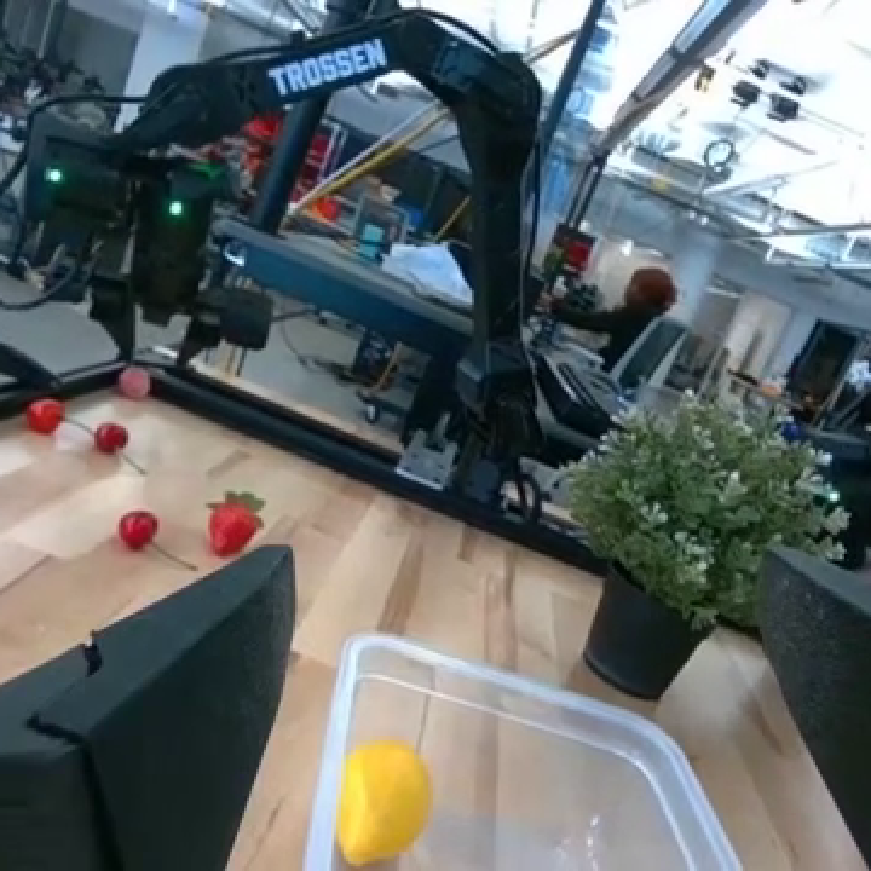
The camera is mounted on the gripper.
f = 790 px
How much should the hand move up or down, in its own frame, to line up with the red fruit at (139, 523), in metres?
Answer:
down 0.162 metres
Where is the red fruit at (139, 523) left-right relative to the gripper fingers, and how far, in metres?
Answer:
left 0.215 metres
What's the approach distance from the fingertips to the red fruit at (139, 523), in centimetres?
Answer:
35.2 centimetres
